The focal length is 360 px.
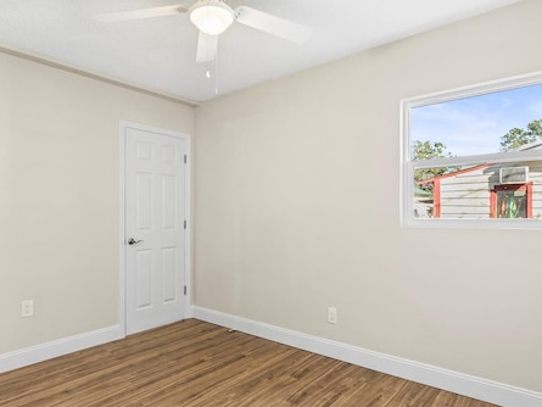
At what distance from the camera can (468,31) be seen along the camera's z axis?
2.54m

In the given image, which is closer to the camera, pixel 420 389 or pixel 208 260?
pixel 420 389

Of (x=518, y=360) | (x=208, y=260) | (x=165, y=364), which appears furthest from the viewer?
(x=208, y=260)

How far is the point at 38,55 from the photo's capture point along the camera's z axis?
117 inches

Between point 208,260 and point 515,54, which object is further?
point 208,260

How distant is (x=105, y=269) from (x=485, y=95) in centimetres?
354

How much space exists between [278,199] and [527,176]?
1.99m

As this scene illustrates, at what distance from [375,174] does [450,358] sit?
1.45 meters

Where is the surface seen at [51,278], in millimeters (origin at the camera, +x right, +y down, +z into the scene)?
(-1940, 667, 3105)

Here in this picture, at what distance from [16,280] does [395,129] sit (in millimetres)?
3288

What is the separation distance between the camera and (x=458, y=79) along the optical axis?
257 cm

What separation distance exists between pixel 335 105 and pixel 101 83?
2256 millimetres

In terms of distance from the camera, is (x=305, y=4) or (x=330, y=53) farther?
(x=330, y=53)

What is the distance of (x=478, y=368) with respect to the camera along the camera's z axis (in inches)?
93.9

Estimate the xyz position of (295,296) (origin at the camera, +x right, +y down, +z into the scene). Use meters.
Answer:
(0.23, 0.89, 3.37)

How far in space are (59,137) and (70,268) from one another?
119 centimetres

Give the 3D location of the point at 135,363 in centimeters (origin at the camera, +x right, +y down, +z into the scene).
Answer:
(-114, 135, 293)

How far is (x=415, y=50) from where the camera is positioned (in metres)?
2.75

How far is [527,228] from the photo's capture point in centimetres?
227

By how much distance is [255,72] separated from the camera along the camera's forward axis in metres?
3.41

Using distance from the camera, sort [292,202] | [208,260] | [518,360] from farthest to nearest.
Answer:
[208,260] > [292,202] > [518,360]

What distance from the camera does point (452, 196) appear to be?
261 cm

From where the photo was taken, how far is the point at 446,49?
2622 millimetres
